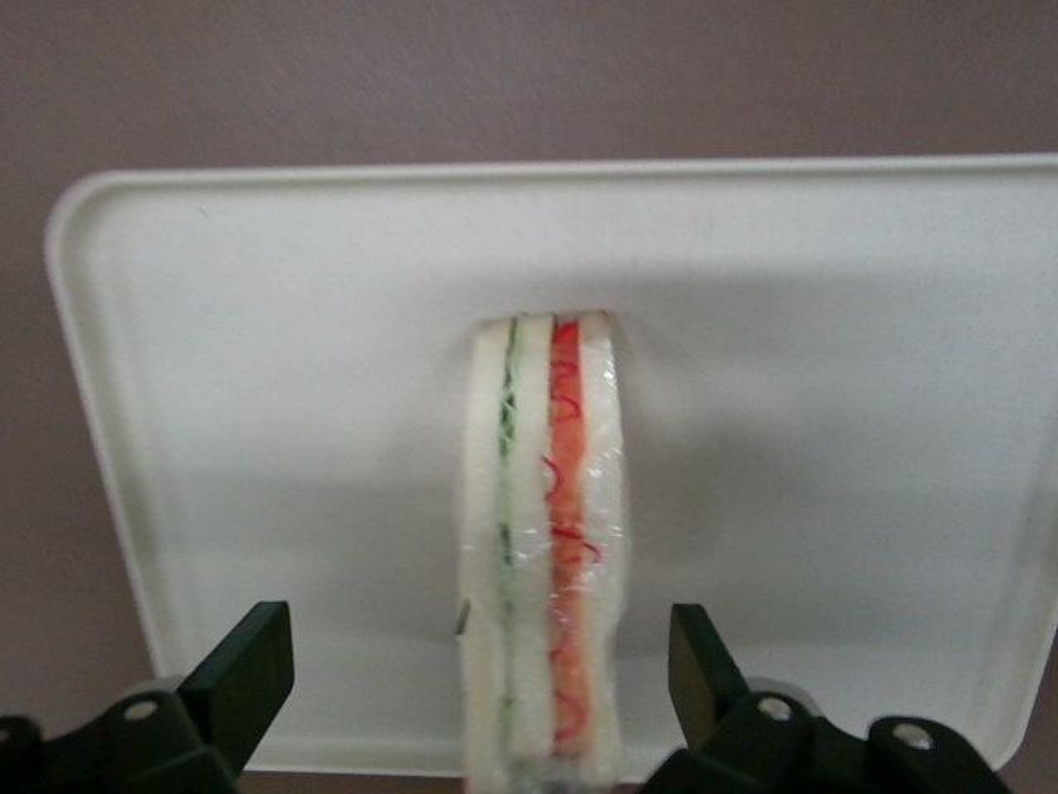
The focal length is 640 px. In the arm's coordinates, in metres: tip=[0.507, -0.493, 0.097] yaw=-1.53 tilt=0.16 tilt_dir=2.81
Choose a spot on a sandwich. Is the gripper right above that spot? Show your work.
Sandwich: pixel (544, 548)
Where the gripper would land: (492, 575)
Offset right in the image ≈ 0.014 m
Offset up in the image ≈ 0.008 m
Image right, in the arm's axes = (cos(yaw), sin(yaw)) = (cos(-1.53), sin(-1.53)) = (0.041, -0.999)
Image up, in the arm's axes = (-sin(yaw), cos(yaw)) = (0.999, 0.041)
Move = offset right × image right + offset up × image up = 0.014 × (0.041, -0.999) + 0.008 × (0.999, 0.041) = (0.009, -0.014) m
Goal = tip + move = (0.507, -0.493) + (0.009, -0.014) = (0.516, -0.507) m
Length of the move = √(0.009² + (-0.014)²) = 0.017 m
Lined up (within 0.02 m)? 0.017 < 0.02, so yes
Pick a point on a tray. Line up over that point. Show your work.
Tray: pixel (250, 416)
Where the gripper would land: (492, 575)
Offset right in the image ≈ -0.104 m
Offset up in the image ≈ 0.020 m
Image right, in the arm's axes = (cos(yaw), sin(yaw)) = (cos(-1.53), sin(-1.53)) = (0.041, -0.999)
Image up, in the arm's axes = (-sin(yaw), cos(yaw)) = (0.999, 0.041)
Move = offset right × image right + offset up × image up = -0.104 × (0.041, -0.999) + 0.020 × (0.999, 0.041) = (0.016, 0.105) m
Goal = tip + move = (0.507, -0.493) + (0.016, 0.105) = (0.523, -0.388) m
Length of the move = √(0.016² + 0.105²) = 0.106 m
Lined up already (within 0.02 m)? 0.106 ≥ 0.02, so no
